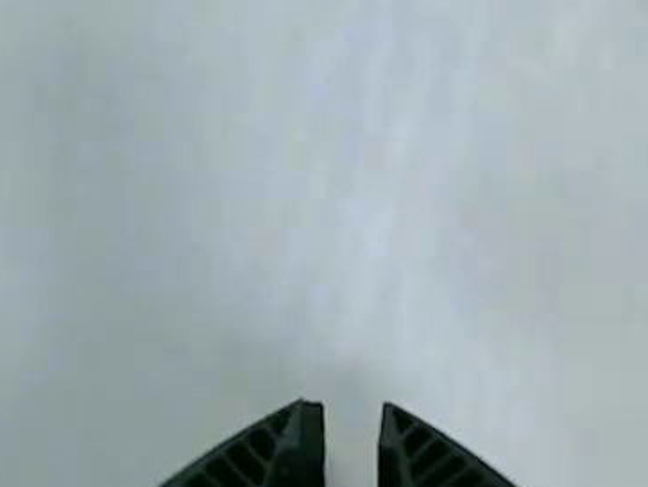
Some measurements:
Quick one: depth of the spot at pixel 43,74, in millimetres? around 189 mm
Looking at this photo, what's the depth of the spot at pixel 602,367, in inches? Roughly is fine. around 5 in
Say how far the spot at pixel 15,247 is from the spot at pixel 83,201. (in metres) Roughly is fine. around 0.02 m
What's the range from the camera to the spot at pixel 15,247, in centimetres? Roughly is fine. around 18 cm
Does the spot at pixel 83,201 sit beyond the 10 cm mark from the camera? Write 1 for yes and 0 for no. 1
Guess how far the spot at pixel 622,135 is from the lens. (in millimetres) around 147 mm
